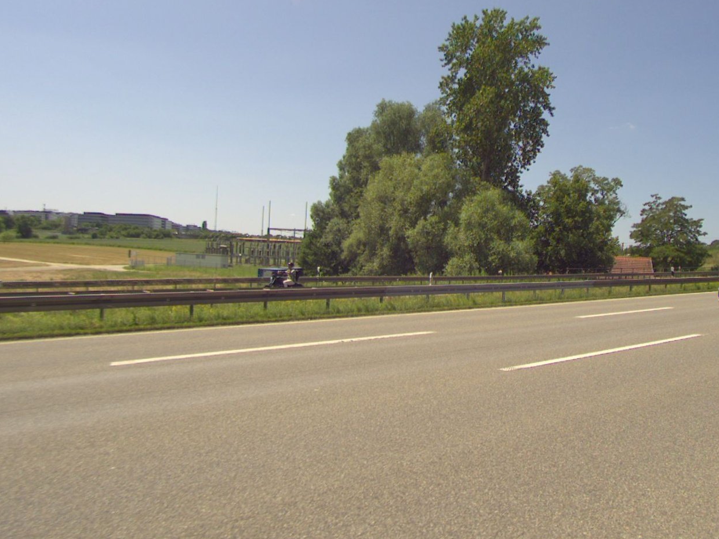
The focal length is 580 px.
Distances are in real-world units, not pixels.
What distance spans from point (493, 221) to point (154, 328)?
4002 cm

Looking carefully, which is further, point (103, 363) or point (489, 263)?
point (489, 263)

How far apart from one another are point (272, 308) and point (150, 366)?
7.43 meters

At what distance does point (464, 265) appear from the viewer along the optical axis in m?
48.1

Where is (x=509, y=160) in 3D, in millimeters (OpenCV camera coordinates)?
(15707, -10971, 58874)

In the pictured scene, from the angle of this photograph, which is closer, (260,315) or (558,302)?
(260,315)

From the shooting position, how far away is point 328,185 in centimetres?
7336

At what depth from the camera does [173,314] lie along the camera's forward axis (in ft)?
46.3

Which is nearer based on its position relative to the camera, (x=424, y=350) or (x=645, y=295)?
(x=424, y=350)

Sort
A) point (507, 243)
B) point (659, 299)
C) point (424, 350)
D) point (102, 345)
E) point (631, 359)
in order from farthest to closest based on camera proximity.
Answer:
point (507, 243), point (659, 299), point (102, 345), point (424, 350), point (631, 359)

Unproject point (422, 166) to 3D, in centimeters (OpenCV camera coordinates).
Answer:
(632, -998, 5705)

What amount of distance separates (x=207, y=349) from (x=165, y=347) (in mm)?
832

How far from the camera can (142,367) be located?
843 centimetres

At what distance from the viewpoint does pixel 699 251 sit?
70.5m

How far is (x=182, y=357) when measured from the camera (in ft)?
30.1

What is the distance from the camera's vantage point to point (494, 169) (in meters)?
59.5

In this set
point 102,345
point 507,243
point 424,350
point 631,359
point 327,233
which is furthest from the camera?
point 327,233

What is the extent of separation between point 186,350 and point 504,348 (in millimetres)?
5396

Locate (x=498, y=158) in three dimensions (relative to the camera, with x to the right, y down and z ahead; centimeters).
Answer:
(1438, -1098, 5805)

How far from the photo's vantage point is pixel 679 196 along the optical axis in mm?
72157

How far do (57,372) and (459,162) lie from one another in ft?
190

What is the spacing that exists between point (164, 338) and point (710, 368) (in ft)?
31.3

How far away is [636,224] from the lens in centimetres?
7425
